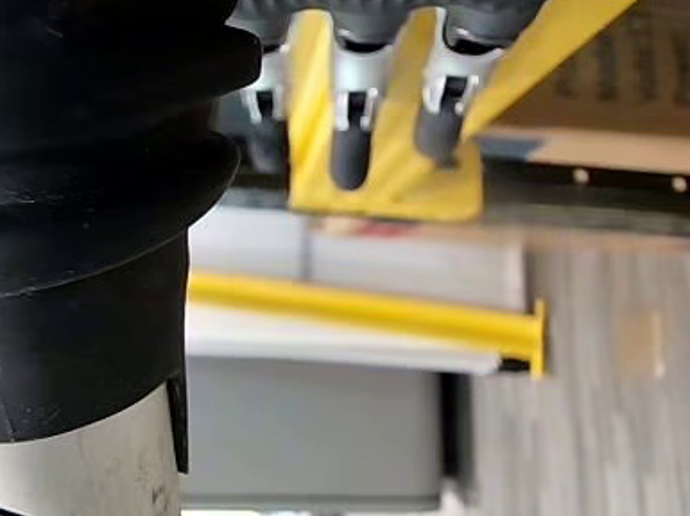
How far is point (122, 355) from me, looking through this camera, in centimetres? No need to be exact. 8
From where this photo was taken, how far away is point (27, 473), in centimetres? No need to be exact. 8
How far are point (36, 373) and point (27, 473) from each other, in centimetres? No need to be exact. 2
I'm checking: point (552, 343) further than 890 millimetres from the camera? Yes
